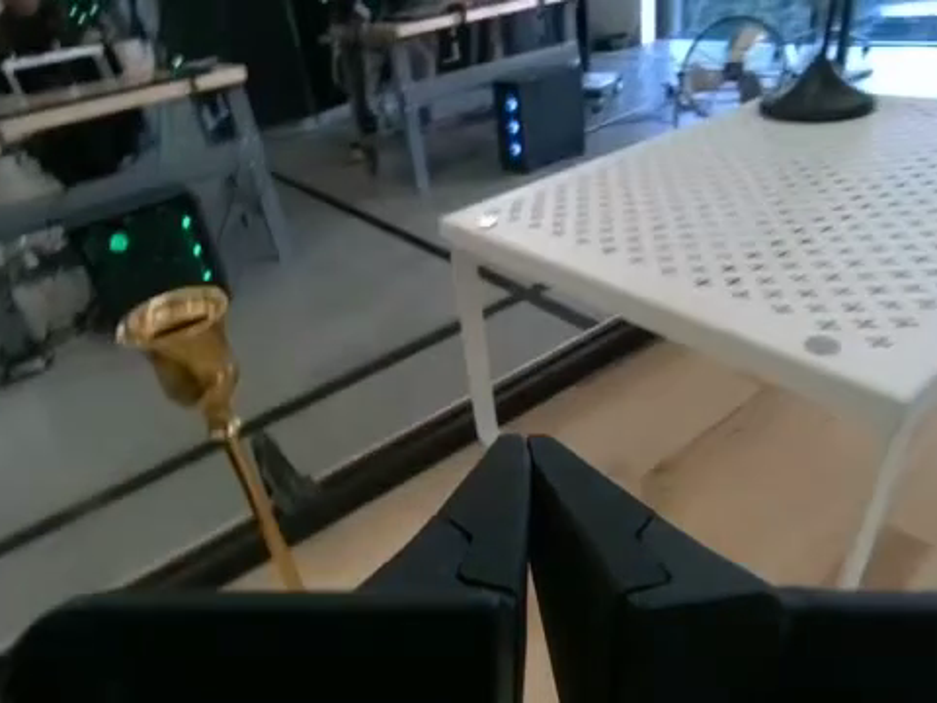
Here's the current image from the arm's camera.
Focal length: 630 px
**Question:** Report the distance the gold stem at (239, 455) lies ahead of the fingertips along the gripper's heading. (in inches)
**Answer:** about 4.1 in

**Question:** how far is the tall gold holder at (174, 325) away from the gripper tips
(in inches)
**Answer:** about 5.5 in

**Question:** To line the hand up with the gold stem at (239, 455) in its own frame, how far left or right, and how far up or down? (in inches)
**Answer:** 3.7 in left; 2.2 in down

